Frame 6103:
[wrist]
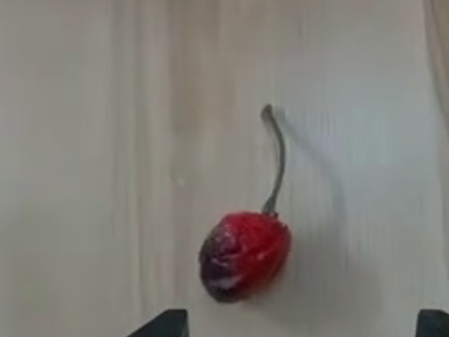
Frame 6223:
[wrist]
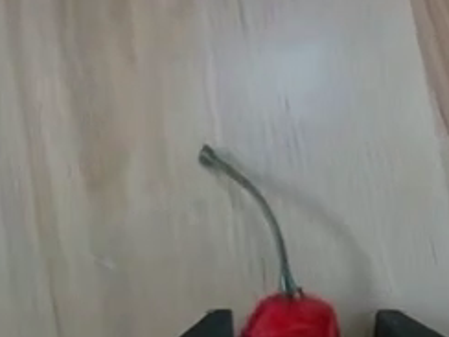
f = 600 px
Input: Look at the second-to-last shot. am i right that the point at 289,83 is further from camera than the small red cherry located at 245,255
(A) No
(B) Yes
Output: B
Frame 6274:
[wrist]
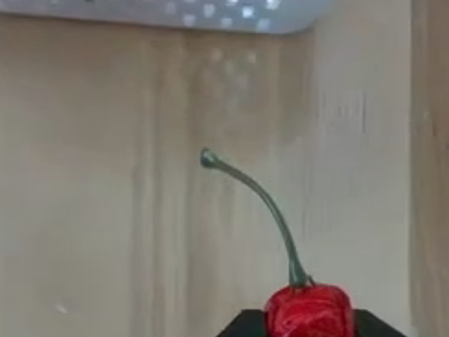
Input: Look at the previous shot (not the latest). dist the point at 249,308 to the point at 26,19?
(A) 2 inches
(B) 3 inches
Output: B
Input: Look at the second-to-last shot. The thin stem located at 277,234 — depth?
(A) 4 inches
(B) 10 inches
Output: A
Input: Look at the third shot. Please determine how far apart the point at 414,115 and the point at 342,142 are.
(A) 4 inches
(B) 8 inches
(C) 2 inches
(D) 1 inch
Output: D
